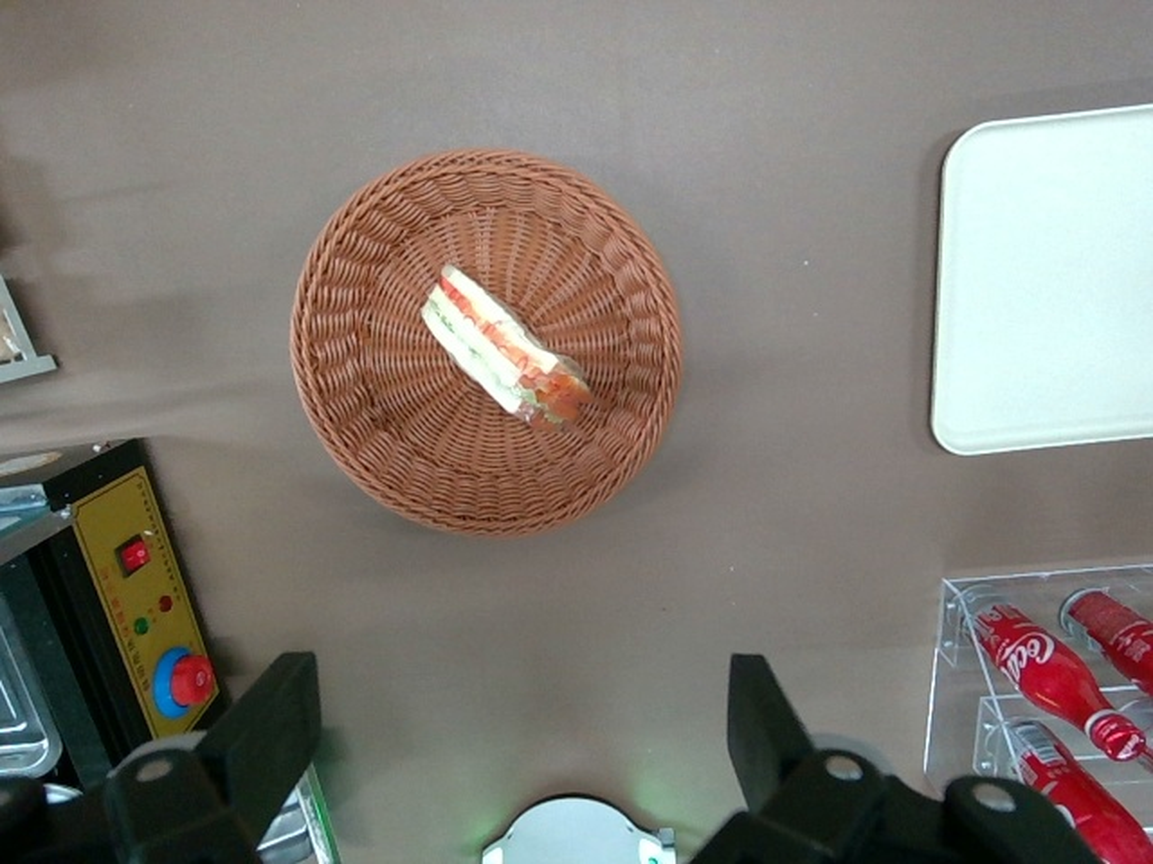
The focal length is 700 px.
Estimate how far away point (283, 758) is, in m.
0.13
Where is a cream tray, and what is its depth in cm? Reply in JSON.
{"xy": [1047, 270], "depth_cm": 55.9}
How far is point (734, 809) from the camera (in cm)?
71.9
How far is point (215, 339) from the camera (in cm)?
57.4
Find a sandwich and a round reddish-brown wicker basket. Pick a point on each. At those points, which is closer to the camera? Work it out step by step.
Sandwich: at (505, 348), depth ≈ 47.6 cm
Round reddish-brown wicker basket: at (359, 396), depth ≈ 57.1 cm
Comparison: 47.6 < 57.1
Closer to the camera: sandwich
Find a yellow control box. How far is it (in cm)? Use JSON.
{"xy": [145, 593], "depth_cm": 57.0}
